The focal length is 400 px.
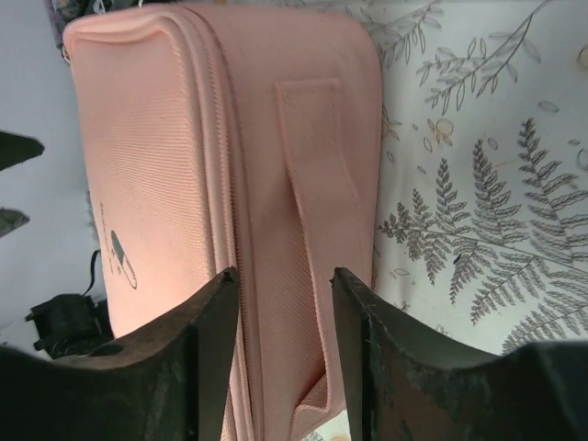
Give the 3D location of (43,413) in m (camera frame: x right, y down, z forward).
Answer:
(-0.024, 0.018, 0.037)

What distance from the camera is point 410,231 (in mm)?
200

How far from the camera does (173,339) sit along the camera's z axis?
3.10 inches

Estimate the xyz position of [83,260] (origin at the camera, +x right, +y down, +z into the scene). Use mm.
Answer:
(-466, 88, 865)

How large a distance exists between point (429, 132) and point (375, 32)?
5.5 centimetres

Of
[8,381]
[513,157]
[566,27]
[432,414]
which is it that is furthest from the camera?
[513,157]

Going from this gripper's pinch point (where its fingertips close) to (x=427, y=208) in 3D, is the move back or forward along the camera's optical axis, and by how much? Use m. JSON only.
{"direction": "forward", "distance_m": 0.040}

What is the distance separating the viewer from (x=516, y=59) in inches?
5.70

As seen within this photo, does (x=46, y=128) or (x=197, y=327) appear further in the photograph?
(x=46, y=128)

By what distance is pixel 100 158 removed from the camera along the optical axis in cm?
22.4

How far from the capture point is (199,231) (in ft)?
0.500

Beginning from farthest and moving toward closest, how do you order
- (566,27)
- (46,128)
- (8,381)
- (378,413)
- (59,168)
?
(59,168)
(46,128)
(566,27)
(378,413)
(8,381)

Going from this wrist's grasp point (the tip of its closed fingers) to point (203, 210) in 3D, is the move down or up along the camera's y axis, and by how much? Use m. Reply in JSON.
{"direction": "up", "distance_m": 0.024}

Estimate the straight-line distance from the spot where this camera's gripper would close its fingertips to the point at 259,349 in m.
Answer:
0.040

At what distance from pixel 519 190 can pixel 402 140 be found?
57mm

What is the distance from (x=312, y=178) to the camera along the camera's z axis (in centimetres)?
16.2

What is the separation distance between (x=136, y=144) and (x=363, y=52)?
0.110 m

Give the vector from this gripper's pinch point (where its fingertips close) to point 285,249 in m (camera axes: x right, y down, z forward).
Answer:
(0.000, -0.008, 0.015)

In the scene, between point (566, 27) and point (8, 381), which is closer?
point (8, 381)

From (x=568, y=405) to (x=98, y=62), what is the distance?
22.5cm

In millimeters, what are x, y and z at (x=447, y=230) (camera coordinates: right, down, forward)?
(71, 4, 183)

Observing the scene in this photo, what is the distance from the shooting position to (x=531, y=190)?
0.152m

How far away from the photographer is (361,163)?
19.0 centimetres

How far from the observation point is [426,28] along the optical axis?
0.168 m

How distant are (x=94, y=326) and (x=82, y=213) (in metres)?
0.346

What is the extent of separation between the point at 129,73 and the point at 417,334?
0.519 feet

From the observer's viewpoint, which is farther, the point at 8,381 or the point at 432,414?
the point at 432,414
